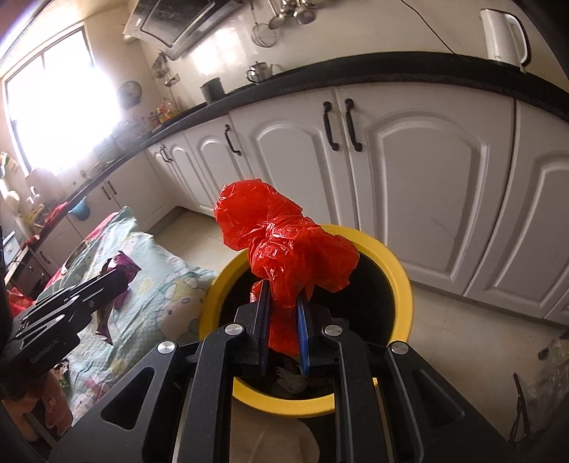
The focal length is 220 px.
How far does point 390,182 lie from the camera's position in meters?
0.470

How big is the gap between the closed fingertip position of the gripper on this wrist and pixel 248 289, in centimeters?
22.6

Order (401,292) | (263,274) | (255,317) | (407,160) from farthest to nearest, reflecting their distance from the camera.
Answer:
(407,160), (401,292), (263,274), (255,317)

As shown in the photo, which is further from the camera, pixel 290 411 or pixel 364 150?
pixel 364 150

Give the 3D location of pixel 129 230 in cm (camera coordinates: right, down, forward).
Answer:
(-39.5, -0.9, 46.4)

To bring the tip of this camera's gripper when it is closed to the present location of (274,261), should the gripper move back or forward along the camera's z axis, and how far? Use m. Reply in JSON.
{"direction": "back", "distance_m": 0.020}

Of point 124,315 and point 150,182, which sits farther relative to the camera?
point 150,182

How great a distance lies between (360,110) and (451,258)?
17.79 inches

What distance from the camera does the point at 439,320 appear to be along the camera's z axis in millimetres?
552

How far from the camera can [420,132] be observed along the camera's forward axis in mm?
340

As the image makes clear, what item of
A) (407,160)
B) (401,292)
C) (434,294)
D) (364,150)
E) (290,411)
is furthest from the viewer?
(434,294)

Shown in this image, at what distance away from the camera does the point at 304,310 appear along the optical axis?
94mm

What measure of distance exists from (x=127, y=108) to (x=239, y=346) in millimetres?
2470

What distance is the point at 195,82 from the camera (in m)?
1.358

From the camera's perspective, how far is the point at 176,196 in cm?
158.2

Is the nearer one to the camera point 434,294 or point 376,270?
point 376,270

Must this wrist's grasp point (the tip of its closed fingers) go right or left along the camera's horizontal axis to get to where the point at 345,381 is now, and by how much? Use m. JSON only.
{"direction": "right", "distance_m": 0.018}

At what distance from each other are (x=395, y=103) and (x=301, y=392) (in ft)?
1.856

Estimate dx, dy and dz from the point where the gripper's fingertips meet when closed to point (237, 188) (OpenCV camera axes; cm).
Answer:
(-3.5, -7.1, 3.2)

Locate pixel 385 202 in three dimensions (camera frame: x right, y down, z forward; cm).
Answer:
(26.6, -8.2, 51.5)

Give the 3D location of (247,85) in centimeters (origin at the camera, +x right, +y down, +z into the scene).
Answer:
(-22.1, -92.9, 112.8)

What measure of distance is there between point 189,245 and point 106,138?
1.476 meters

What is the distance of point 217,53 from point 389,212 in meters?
1.457

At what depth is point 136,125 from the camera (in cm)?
160.2

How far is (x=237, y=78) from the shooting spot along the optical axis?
3.730 ft

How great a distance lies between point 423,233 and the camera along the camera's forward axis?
1.616 ft

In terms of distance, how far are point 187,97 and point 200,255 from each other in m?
1.423
